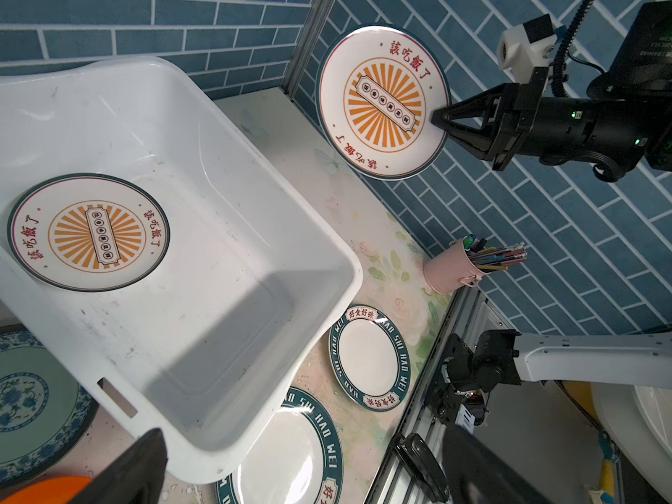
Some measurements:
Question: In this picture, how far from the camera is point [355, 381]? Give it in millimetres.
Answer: 481

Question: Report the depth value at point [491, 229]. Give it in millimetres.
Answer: 762

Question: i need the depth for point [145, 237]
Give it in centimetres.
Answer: 37.4

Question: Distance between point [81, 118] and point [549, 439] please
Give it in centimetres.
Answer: 105.1

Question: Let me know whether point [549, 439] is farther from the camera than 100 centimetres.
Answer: No

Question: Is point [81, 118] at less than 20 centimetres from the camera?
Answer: No

